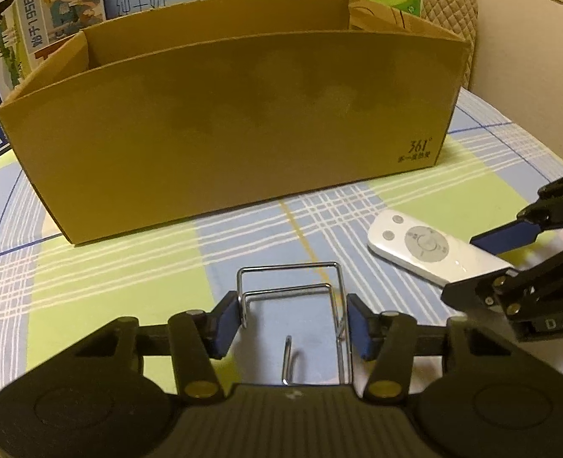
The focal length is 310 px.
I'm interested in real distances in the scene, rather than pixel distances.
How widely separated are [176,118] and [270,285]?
0.380 feet

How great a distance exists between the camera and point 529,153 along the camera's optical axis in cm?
29.9

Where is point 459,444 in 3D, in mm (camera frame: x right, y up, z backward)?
(31, -39, -39)

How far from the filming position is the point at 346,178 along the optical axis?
0.25 m

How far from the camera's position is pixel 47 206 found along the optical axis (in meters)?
0.18

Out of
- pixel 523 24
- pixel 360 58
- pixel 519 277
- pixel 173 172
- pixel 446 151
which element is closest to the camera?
pixel 519 277

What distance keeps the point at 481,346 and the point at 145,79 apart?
0.619 ft

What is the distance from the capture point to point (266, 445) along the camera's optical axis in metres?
0.05

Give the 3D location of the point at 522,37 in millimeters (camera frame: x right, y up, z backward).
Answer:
(676, 540, -559)

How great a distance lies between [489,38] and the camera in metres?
0.67

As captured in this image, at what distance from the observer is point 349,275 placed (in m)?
0.20

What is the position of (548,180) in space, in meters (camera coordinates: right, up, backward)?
(0.306, 0.054, -0.261)

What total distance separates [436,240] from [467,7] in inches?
32.97

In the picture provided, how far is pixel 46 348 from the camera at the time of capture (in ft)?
0.51

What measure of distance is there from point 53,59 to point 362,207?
29.4 cm

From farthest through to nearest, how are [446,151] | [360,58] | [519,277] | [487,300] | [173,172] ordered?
1. [446,151]
2. [173,172]
3. [360,58]
4. [487,300]
5. [519,277]

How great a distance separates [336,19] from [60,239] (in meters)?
0.39

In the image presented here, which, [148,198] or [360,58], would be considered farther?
[148,198]

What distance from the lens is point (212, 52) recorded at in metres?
0.14

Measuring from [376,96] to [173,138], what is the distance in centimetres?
13.7

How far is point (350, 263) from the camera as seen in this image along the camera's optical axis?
0.669ft

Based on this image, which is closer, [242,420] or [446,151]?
[242,420]

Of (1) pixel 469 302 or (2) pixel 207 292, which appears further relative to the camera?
(2) pixel 207 292
